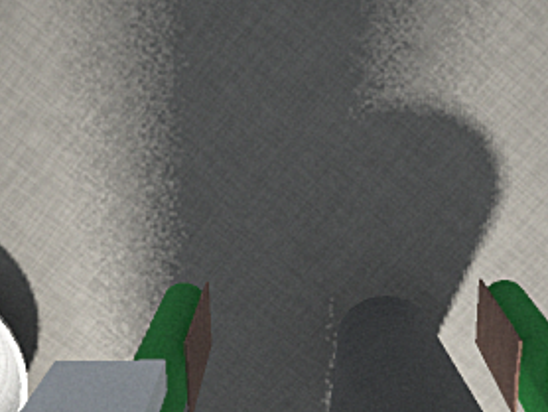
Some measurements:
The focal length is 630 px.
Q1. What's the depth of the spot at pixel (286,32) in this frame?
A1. Estimated at 26.5 centimeters.

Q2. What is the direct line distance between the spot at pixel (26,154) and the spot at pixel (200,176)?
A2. That's roughly 7.9 centimeters.

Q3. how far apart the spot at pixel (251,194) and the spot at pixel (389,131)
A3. Just about 6.8 centimeters.

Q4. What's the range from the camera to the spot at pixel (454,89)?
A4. Around 26.9 centimeters.

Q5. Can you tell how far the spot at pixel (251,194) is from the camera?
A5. 28.9 centimeters.

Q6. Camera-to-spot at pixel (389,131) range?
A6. 27.6 centimeters from the camera.

